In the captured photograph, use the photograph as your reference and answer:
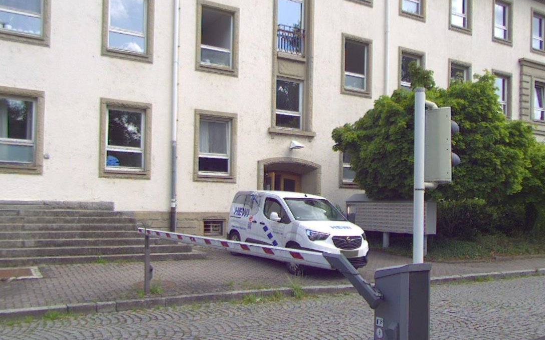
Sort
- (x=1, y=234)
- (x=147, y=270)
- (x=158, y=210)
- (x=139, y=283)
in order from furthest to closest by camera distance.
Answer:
(x=158, y=210) → (x=1, y=234) → (x=147, y=270) → (x=139, y=283)

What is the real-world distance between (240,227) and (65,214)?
171 inches

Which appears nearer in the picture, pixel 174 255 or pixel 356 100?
pixel 174 255

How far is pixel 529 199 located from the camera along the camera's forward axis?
1675cm

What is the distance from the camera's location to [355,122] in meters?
15.7

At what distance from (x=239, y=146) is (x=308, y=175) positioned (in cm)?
306

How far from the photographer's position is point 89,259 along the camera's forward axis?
10.9 m

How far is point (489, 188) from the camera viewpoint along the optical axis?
1445cm

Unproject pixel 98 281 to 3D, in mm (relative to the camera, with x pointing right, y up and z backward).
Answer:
(-3150, -1935, -8808)

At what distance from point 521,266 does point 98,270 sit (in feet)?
35.2

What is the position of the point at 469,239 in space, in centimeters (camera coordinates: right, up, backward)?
(652, -220, -1635)

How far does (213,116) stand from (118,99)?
324cm

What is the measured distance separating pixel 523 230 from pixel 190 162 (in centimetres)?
1191

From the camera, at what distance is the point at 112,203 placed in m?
14.7

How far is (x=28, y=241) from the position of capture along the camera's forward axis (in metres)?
10.9

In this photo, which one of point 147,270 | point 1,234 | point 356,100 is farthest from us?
point 356,100

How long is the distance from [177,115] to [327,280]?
809 cm

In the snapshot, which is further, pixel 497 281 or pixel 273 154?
pixel 273 154

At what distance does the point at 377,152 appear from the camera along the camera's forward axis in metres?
14.1

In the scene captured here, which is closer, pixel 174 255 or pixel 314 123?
pixel 174 255

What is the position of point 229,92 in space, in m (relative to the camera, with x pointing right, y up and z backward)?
(-1.44, 2.50, -16.85)

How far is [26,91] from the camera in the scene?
13.8 meters

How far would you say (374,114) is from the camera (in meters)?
15.3
